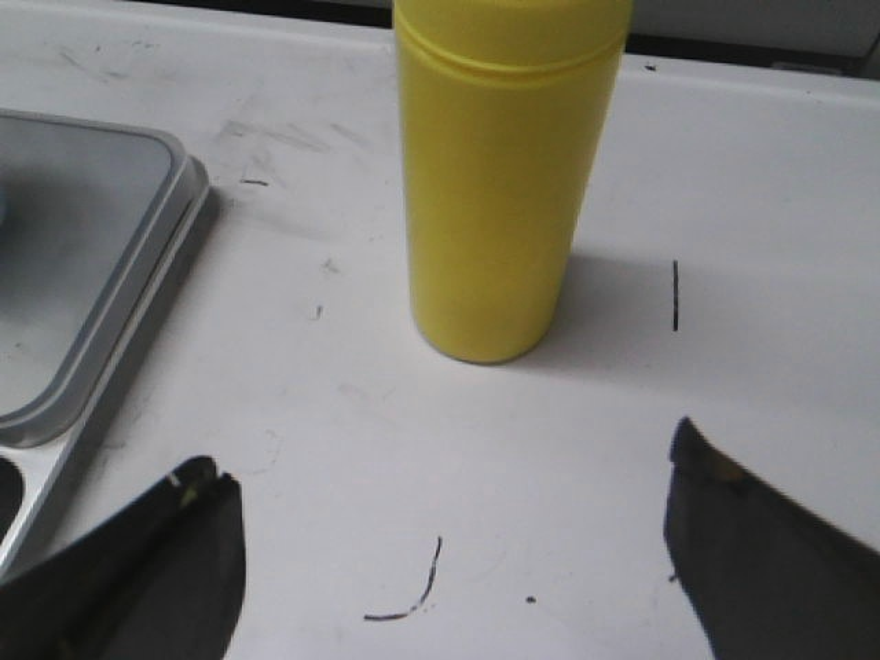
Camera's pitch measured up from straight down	32°
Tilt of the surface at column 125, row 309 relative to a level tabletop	84°
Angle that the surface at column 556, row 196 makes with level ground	88°
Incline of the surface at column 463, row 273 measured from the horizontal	88°
